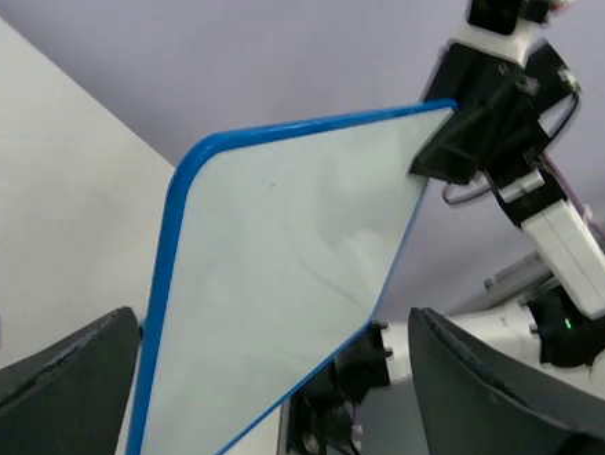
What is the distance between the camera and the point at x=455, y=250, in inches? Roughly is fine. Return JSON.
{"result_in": 39}
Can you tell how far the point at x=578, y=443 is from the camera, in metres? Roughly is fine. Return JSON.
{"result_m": 0.06}
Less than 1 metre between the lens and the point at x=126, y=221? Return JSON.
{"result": true}
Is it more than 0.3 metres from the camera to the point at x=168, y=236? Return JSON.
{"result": false}
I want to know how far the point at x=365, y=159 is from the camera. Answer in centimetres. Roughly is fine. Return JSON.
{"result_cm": 32}
